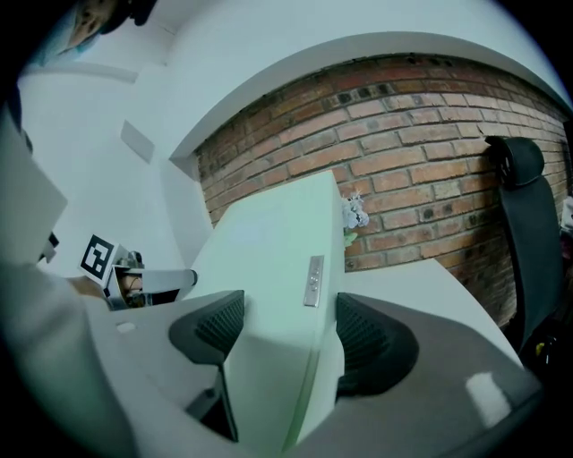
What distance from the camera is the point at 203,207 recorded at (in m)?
0.62

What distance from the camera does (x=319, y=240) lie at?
106 mm

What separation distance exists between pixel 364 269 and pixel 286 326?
42.6 centimetres

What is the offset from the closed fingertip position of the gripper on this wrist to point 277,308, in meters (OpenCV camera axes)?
(-0.001, 0.005, -0.020)

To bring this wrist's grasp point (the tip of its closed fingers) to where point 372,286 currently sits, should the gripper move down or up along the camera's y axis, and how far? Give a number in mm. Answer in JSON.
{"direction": "down", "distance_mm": 120}

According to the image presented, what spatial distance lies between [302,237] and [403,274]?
40.3 centimetres

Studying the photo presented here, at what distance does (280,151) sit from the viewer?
43.4 centimetres

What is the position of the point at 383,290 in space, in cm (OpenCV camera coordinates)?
(25.1, 17.3, 29.6)

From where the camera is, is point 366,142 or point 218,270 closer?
point 218,270

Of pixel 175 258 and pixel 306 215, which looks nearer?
pixel 306 215

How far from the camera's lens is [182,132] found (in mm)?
397

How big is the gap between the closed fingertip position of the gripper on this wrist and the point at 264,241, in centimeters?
4.7

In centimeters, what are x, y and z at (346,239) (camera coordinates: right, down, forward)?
(15.5, 3.8, 34.9)

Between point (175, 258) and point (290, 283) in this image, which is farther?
point (175, 258)

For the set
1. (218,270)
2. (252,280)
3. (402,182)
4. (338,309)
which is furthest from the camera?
(402,182)

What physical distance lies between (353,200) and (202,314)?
388 mm

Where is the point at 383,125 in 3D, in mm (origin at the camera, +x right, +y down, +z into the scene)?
(279, -295, 296)

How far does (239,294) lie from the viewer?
8.5 centimetres

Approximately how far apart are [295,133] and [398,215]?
1.359 feet

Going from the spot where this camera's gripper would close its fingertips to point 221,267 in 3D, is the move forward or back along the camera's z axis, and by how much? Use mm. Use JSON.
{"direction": "forward", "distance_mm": 26}

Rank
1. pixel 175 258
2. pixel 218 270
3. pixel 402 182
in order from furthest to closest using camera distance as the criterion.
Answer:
pixel 175 258
pixel 402 182
pixel 218 270

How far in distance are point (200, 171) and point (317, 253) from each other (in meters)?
0.77

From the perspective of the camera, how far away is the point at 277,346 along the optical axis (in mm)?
66

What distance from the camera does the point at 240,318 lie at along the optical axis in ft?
0.27

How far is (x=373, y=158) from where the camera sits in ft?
1.09

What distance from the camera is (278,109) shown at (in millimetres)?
397

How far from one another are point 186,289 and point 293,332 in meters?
0.16
